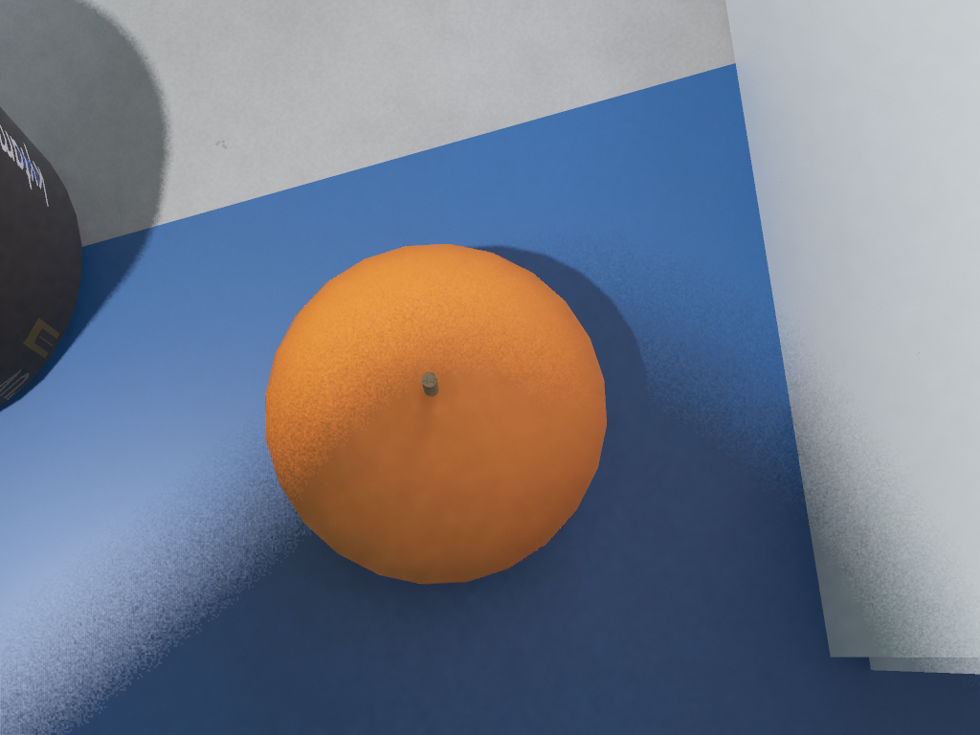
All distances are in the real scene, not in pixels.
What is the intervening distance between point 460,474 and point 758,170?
0.102m

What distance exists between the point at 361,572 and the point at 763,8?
0.133m

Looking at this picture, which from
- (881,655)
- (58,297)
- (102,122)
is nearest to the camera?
(881,655)

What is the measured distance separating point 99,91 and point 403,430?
0.118 meters

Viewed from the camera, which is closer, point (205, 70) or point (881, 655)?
point (881, 655)

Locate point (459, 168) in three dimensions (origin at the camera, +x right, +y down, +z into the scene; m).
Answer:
(-0.006, -0.041, 0.350)

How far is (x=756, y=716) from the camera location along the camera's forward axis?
0.332m

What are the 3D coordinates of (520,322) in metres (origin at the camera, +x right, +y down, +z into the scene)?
(0.005, -0.008, 0.291)

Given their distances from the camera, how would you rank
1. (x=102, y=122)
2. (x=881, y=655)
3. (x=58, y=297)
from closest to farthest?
(x=881, y=655) < (x=58, y=297) < (x=102, y=122)

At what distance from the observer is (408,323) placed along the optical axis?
28.8 cm

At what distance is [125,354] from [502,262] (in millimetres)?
87

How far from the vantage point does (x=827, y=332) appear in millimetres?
301

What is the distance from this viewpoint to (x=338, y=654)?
334 millimetres

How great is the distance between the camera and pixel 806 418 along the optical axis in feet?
1.076

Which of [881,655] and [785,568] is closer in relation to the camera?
[881,655]

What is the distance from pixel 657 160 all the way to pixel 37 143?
12.8 centimetres

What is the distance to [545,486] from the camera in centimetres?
29.2

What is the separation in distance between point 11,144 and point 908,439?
6.27 inches

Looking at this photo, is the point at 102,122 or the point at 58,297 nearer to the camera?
the point at 58,297

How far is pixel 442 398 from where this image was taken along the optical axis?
0.284 meters

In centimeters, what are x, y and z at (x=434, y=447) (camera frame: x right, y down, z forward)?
(-0.9, 1.3, 28.4)

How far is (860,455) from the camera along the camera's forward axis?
0.942 feet

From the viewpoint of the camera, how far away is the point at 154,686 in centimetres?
33.3
